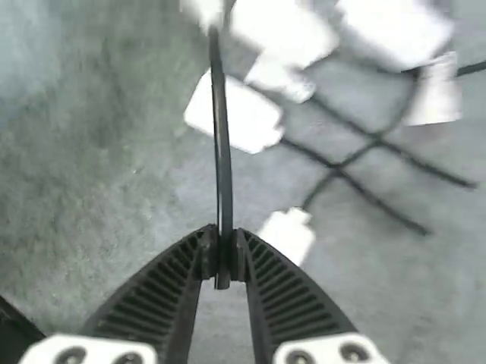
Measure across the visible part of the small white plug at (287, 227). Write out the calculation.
Physical size ≈ 3.7 cm
Opposite edges: (271, 215), (310, 245)
Apparent size = √((310 − 271)² + (245 − 215)²) = 49 px
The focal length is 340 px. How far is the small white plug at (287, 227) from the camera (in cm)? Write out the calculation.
Distance from the camera = focal length × physical size / apparent size = 340 × 3.7 / 49 = 25.7 cm
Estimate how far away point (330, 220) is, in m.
0.245
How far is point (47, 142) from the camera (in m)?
0.205
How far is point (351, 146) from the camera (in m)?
0.238
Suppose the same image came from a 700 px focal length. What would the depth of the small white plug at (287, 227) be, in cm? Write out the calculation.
Distance from the camera = focal length × physical size / apparent size = 700 × 3.7 / 49 = 52.9 cm
